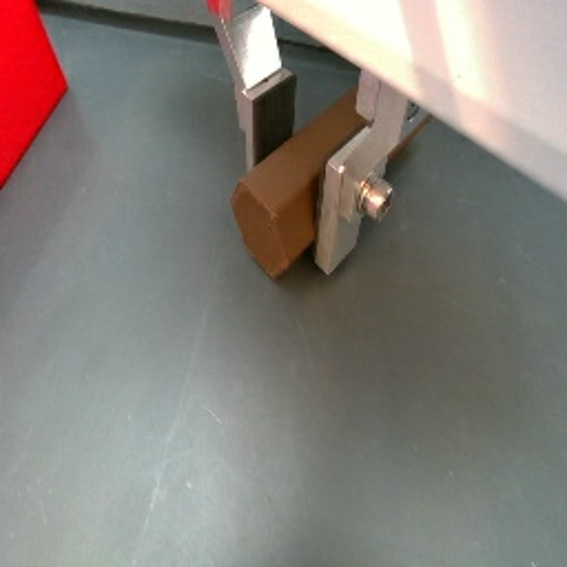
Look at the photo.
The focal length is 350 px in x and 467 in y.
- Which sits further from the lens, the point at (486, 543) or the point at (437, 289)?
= point at (437, 289)
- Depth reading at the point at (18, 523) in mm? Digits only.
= 105
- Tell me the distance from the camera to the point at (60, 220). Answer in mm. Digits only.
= 157
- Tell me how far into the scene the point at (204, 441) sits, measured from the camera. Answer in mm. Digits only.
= 115
